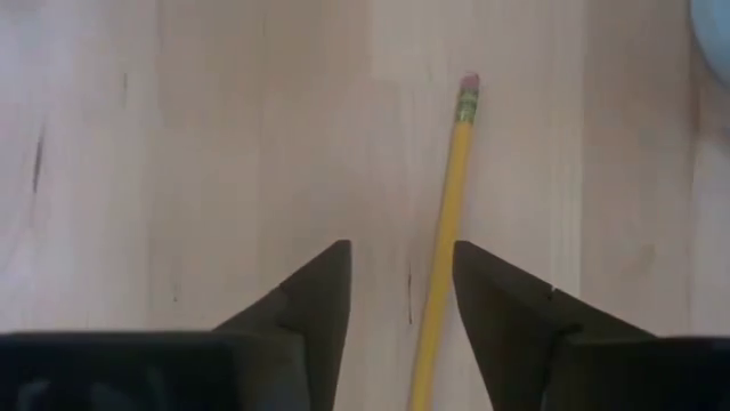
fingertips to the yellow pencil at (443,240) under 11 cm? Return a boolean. True
